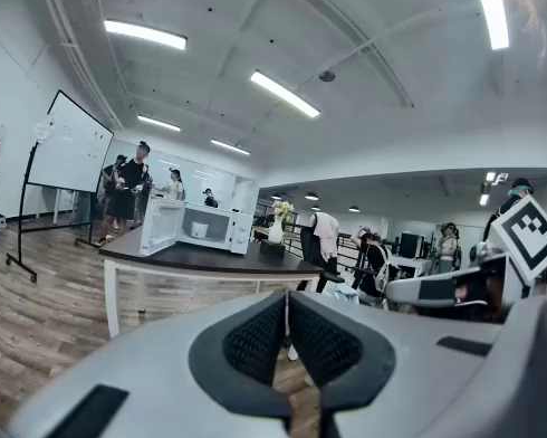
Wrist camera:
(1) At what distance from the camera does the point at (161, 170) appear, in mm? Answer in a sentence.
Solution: The estimated depth of the point at (161, 170) from the camera is 4874 millimeters.
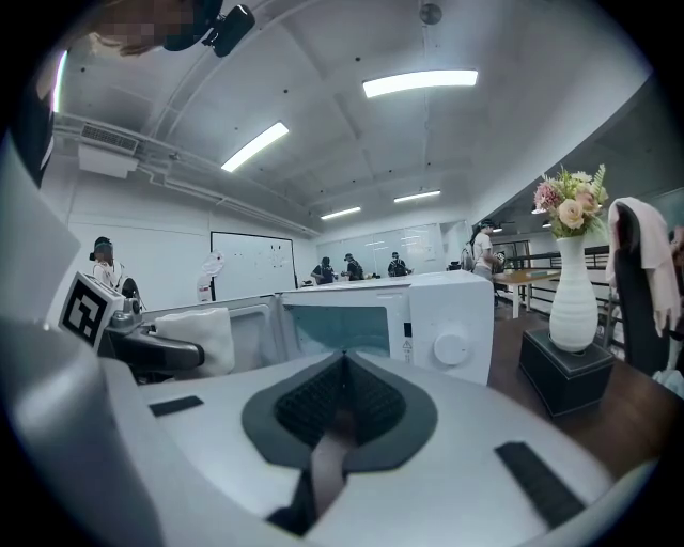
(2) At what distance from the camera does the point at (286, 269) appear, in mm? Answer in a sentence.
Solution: The estimated depth of the point at (286, 269) from the camera is 2420 millimeters.
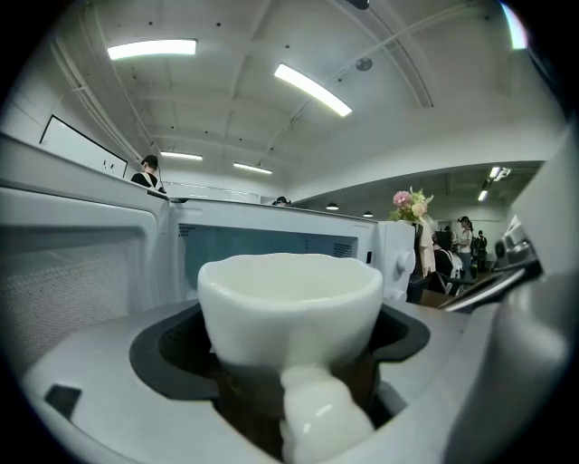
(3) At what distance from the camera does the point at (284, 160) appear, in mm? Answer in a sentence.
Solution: The estimated depth of the point at (284, 160) from the camera is 4773 millimeters.
